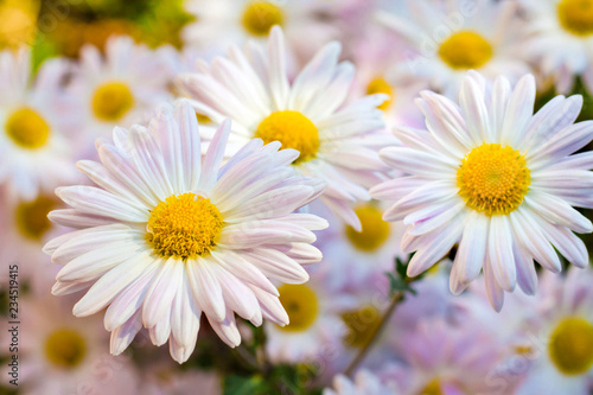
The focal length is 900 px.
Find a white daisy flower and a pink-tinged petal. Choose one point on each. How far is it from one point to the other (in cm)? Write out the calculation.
White daisy flower: at (183, 233), depth ≈ 19.0 cm
Pink-tinged petal: at (101, 203), depth ≈ 18.7 cm
Offset across the image ≈ 1.8 cm
Depth offset = 19.0 - 18.7 = 0.3 cm
Distance = √(offset across the image² + depth offset²) = √(1.8² + 0.3²) = 1.8 cm
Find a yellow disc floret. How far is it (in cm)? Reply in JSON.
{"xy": [184, 227], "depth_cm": 18.9}
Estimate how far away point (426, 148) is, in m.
0.20
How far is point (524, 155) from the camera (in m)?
0.20
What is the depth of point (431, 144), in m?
0.20
